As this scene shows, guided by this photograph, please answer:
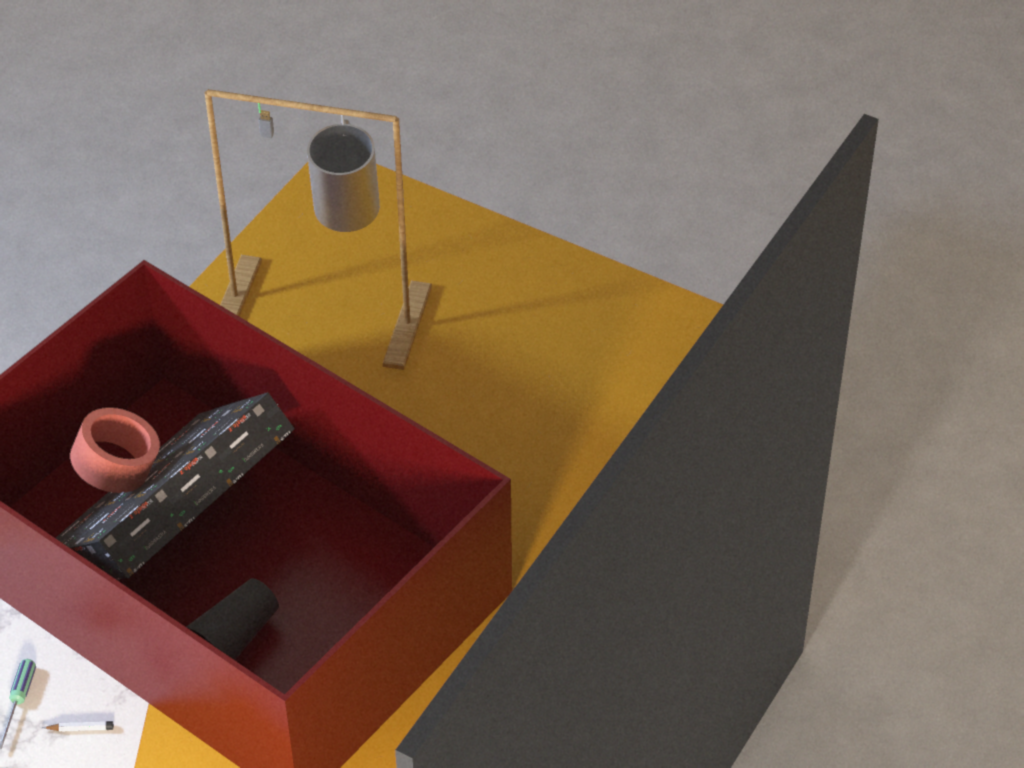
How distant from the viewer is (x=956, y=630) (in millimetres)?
3805

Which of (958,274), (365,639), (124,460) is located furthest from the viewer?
(958,274)

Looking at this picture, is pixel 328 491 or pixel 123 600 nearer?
pixel 123 600

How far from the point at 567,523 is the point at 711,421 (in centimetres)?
34.9

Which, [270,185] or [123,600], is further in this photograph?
[270,185]

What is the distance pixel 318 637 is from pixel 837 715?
1088mm

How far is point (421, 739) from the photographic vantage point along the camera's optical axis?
2.339 meters

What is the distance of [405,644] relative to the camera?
2.790 m

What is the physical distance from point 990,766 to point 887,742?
158mm

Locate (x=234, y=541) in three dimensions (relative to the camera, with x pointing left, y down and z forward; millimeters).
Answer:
(353, 200, 3030)

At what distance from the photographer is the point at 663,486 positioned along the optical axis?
273.0 centimetres

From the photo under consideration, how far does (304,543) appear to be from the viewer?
119.16 inches

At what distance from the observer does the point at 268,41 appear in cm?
479.6

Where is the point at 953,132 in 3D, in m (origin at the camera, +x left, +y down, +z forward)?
(-0.852, -0.485, 4.599)

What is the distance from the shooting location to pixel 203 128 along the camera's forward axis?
15.162ft

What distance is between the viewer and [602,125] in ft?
15.155

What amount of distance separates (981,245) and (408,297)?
5.042ft
